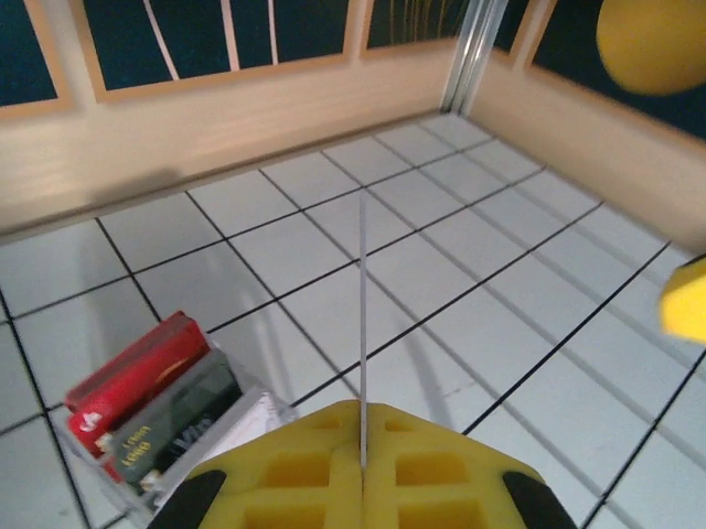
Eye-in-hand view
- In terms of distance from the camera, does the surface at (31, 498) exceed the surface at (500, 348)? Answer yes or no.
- no
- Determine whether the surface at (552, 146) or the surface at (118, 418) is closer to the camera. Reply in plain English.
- Pretty sure it's the surface at (118, 418).
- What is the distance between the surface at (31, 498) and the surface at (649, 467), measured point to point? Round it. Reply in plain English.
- Roughly 46 cm in a straight line.
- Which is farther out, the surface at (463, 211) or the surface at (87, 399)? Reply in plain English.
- The surface at (463, 211) lies farther out.
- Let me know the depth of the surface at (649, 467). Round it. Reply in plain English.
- Roughly 35 cm.
